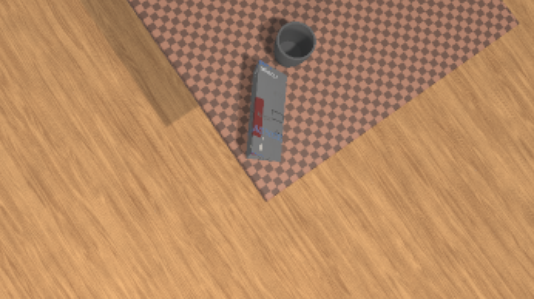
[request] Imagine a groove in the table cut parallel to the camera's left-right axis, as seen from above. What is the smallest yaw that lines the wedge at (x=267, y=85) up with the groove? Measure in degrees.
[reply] 85 deg.
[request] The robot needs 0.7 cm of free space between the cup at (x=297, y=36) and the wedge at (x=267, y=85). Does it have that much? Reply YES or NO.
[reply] YES.
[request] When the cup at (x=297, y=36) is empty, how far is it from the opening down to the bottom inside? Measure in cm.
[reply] 6.5 cm.
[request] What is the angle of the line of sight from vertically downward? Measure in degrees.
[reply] 11 deg.
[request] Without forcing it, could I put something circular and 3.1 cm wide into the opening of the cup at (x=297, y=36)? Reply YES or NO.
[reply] YES.
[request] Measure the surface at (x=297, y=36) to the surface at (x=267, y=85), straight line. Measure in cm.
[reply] 9.5 cm.
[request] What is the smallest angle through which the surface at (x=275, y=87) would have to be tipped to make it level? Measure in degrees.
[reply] 53 deg.
